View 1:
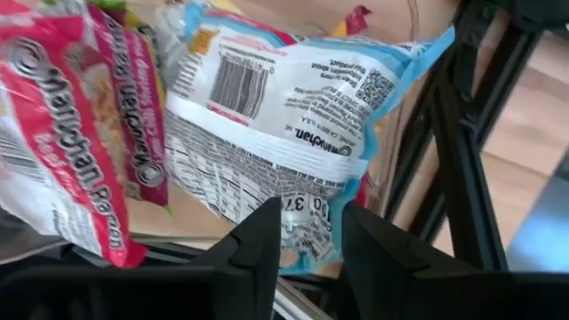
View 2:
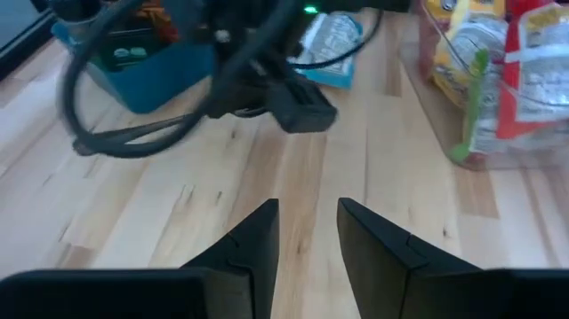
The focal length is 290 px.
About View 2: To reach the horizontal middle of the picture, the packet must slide left.
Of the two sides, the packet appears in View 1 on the left.
